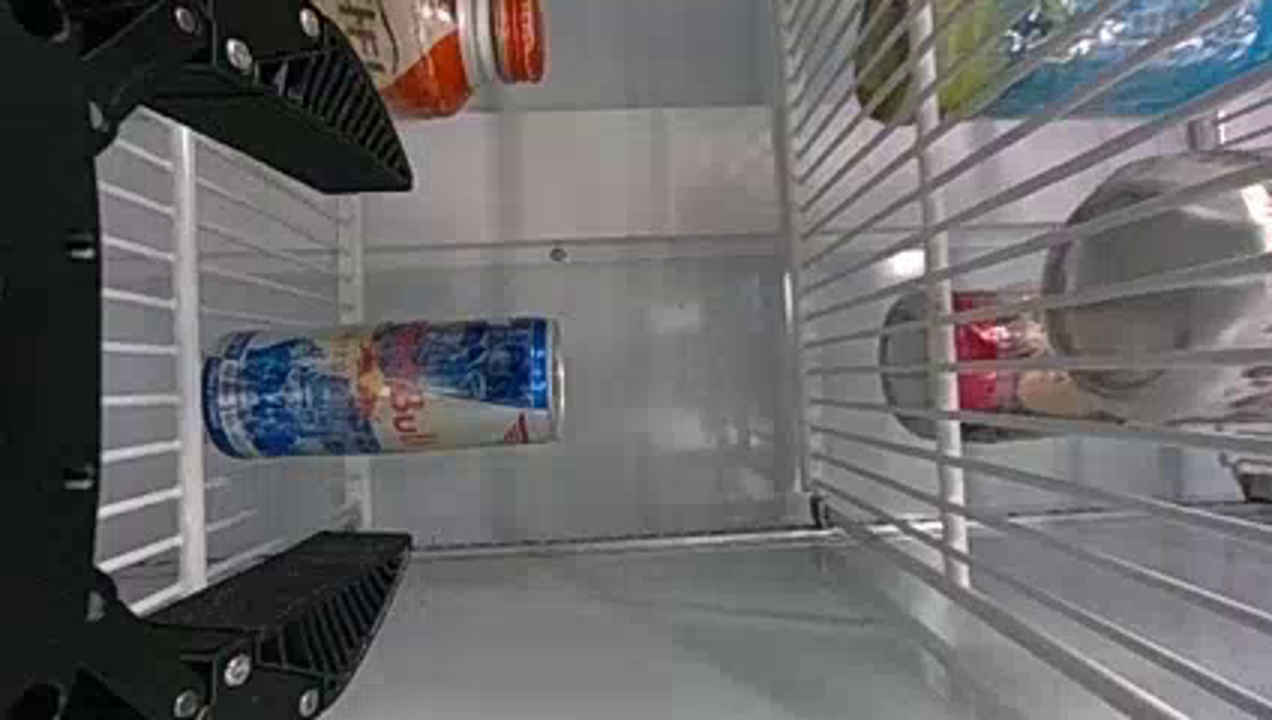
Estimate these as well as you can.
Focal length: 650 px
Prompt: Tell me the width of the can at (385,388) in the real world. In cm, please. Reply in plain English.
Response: I'd say 4.8 cm.

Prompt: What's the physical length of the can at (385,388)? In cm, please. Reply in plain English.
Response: 13.1 cm, roughly.

